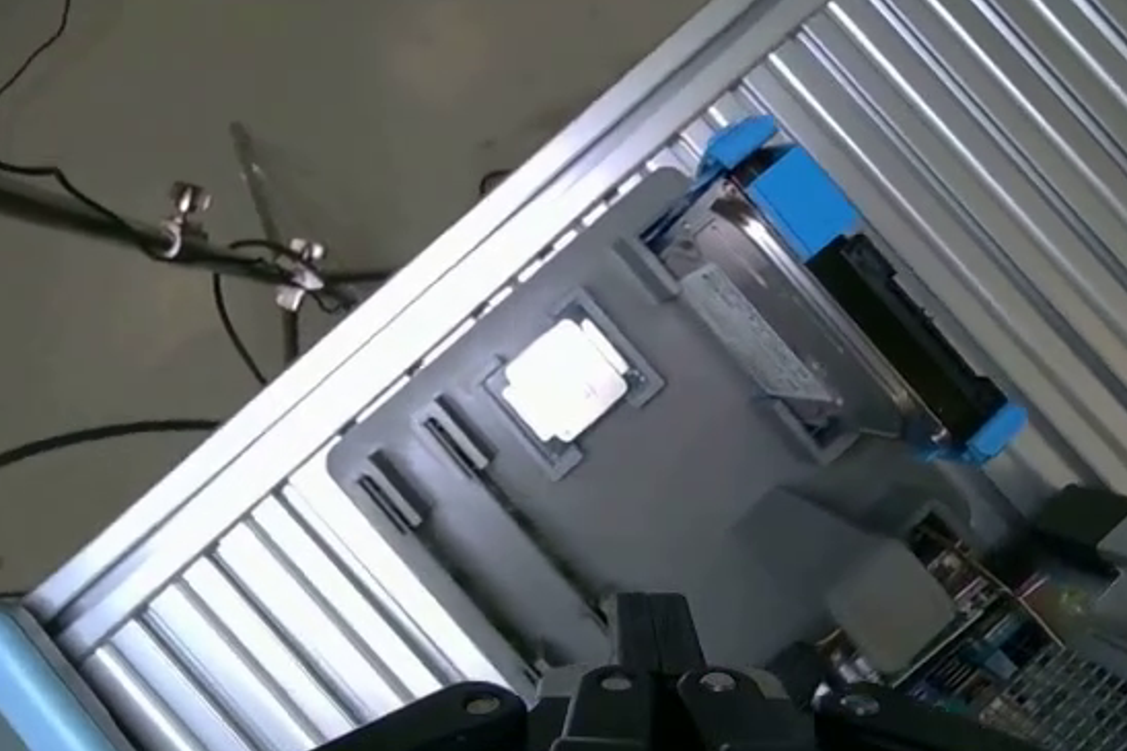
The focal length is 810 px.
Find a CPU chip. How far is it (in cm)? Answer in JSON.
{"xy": [562, 381], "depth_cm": 34.8}
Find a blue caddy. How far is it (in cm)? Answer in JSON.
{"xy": [842, 291], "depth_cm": 21.8}
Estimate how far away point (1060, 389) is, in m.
0.378
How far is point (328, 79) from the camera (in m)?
1.252
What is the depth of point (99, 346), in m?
1.203
